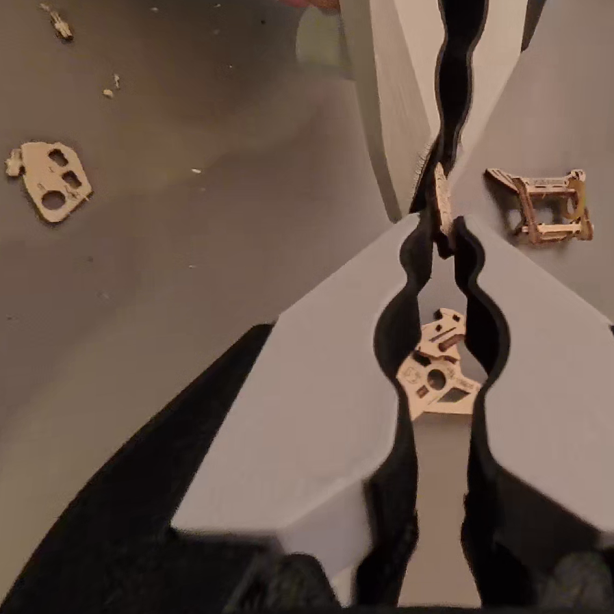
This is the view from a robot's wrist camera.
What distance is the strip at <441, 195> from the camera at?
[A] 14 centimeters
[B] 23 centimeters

[A]

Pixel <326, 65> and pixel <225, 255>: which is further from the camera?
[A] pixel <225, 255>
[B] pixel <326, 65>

[A]

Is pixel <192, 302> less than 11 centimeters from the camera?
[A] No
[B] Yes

[A]

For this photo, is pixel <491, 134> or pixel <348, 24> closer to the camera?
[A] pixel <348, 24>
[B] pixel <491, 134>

[A]

